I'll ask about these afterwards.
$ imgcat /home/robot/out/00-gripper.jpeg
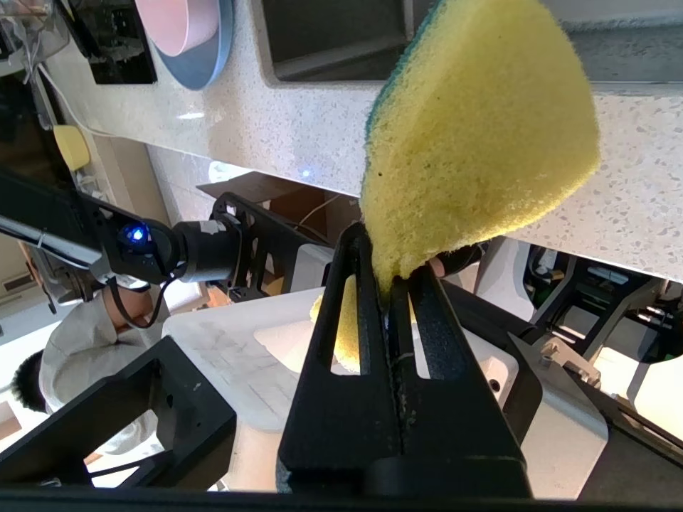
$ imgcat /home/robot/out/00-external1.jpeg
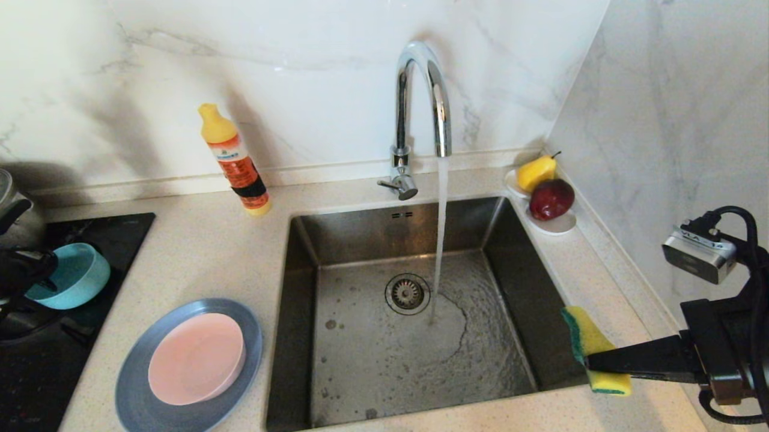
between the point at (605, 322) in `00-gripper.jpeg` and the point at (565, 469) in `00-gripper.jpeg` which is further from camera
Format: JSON {"result": "point at (605, 322) in `00-gripper.jpeg`"}
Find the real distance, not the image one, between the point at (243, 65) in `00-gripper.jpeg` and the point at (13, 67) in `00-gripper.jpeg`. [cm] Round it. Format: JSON {"result_cm": 90}
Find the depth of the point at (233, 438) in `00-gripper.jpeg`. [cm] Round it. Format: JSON {"result_cm": 25}
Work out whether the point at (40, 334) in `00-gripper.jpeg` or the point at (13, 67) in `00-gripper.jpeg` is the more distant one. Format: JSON {"result": "point at (40, 334) in `00-gripper.jpeg`"}
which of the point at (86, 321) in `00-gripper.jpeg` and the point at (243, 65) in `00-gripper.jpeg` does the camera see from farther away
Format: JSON {"result": "point at (86, 321) in `00-gripper.jpeg`"}
